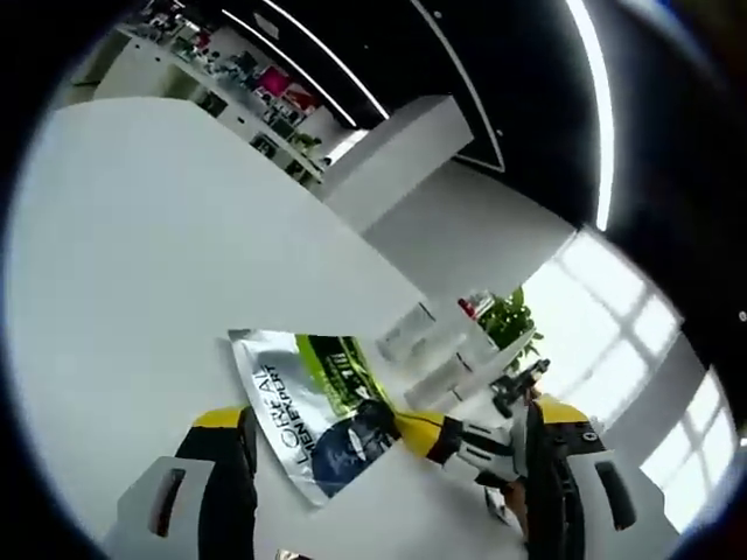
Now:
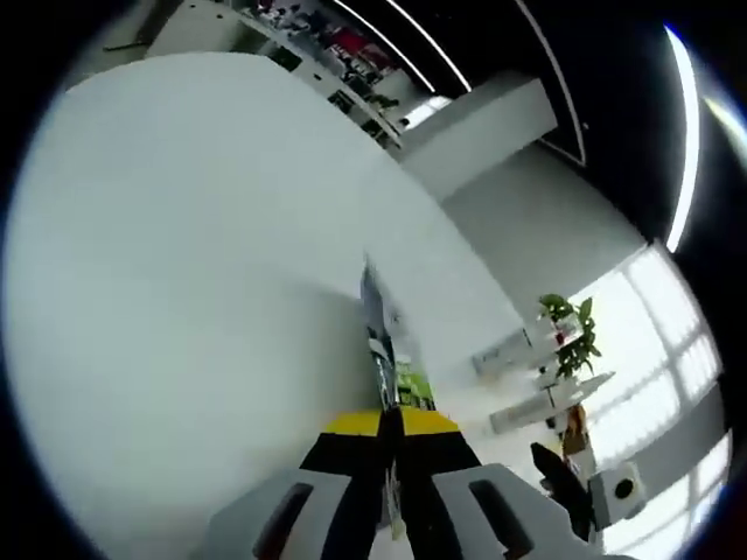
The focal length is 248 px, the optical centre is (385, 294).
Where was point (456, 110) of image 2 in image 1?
[375, 137]
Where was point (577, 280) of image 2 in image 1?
[509, 278]
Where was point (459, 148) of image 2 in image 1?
[378, 176]
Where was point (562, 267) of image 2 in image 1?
[494, 273]
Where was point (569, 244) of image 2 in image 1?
[497, 249]
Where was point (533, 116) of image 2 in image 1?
[449, 132]
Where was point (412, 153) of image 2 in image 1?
[333, 186]
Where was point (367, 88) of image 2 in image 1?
[290, 128]
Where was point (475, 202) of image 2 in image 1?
[400, 226]
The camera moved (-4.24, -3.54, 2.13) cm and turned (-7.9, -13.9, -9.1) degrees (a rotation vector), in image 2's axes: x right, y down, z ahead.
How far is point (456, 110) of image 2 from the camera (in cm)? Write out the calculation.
In image 1: (375, 137)
Lens distortion: too large to triangulate
Depth ≈ 204.8 cm
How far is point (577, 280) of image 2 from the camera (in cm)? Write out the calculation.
In image 1: (509, 278)
Lens distortion: too large to triangulate
Depth ≈ 190.3 cm
